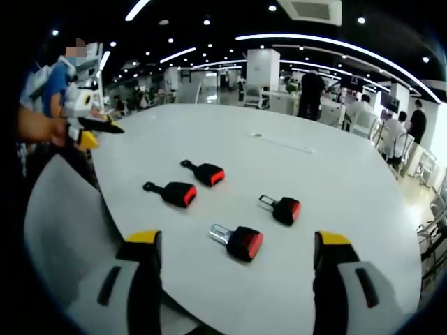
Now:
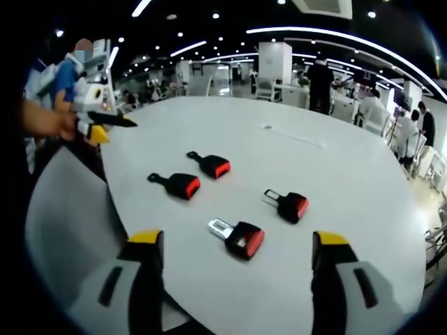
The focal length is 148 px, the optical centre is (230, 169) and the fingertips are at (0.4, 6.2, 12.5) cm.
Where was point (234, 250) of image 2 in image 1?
[235, 253]
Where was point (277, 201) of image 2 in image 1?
[272, 205]
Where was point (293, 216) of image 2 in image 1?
[288, 219]
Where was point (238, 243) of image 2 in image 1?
[239, 247]
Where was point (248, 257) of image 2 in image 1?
[249, 259]
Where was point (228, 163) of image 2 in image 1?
[222, 171]
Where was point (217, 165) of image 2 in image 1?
[212, 174]
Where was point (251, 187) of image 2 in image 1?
[245, 193]
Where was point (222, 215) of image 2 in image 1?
[220, 221]
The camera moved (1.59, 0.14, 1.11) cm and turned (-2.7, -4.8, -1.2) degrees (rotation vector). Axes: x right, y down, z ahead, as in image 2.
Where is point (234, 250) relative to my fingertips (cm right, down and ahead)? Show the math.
Match in image 1: (235, 253)
Lens distortion: noticeable, but triangulation still works here
Without the rotation = (235, 253) rotated by (2.7, 4.8, 1.2) degrees = (246, 245)
Shift in x = 246 - 234 = 12 px
Pixels from centre = 246 - 230 = 16 px
Depth = (focal length * move right - pixels from centre * move ahead) / shift = (148 * 1.59 - 16 * 1.11) / 12 = (235.32 - 17.76) / 12 = 217.56 / 12 = 18.1 cm
Right of the camera ≈ 0.5 cm
Down from the camera ≈ 11.2 cm
From the fingertips = (right, down, depth) - fingertips = (0.5, 11.2, 18.1) - (0.4, 6.2, 12.5) = (0.1, 5.0, 5.6) cm
Would the fingertips close on that exact spot? no
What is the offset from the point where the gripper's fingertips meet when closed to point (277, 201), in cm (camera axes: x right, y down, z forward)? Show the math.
Match in image 1: (272, 205)
Lens distortion: small
Without the rotation = (272, 205) rotated by (2.7, 4.8, 1.2) degrees = (285, 200)
Shift in x = 285 - 277 = 8 px, too small to triangulate
Estimated depth ≈ 26.2 cm
Right of the camera ≈ 8.8 cm
Down from the camera ≈ 6.1 cm
From the fingertips = (right, down, depth) - fingertips = (8.8, 6.1, 26.2) - (0.4, 6.2, 12.5) = (8.4, -0.1, 13.7) cm
Would the fingertips close on that exact spot? no
